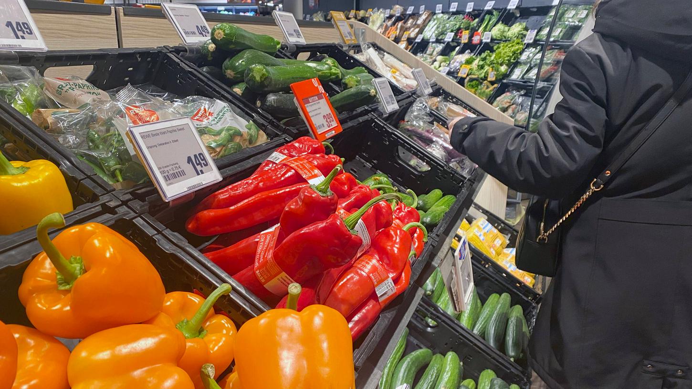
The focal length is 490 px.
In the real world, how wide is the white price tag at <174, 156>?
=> About 10.0 cm.
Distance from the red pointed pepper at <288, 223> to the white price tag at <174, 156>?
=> About 14.6 cm.
